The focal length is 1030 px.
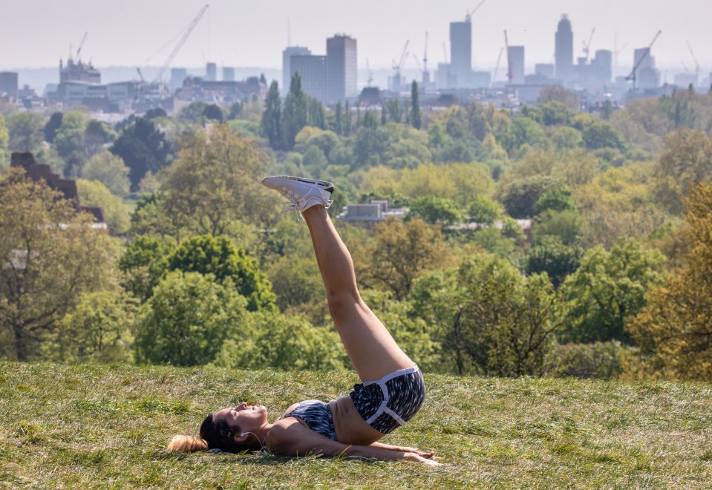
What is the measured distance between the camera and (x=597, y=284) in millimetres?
36188

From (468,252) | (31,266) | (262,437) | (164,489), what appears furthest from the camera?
(468,252)

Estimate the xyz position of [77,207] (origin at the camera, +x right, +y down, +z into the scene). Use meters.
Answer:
(-20.75, -2.79, 77.06)

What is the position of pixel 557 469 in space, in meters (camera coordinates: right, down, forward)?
(1.44, 1.60, 7.36)

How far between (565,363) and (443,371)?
12.5 ft

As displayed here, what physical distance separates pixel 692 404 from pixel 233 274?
38.9 metres

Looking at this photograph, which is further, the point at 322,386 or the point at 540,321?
the point at 540,321

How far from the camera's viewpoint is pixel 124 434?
7930 millimetres

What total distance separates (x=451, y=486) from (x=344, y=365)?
2243 cm

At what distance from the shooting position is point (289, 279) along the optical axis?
54125 mm

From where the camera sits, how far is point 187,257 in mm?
48594

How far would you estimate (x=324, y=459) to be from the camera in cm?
738

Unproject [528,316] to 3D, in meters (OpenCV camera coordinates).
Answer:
(3.60, 1.49, 21.53)

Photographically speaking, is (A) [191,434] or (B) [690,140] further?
(B) [690,140]

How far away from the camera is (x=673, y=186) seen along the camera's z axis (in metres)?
71.1

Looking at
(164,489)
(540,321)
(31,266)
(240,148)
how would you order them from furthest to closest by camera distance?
(240,148) → (31,266) → (540,321) → (164,489)

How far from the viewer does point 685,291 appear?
22.9 meters

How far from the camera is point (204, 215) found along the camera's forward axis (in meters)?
62.7

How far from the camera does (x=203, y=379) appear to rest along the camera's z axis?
10.5 meters

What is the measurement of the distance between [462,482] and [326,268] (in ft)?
6.55

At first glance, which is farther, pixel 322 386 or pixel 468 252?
pixel 468 252

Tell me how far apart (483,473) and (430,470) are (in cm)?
37

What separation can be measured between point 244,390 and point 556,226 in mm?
66709
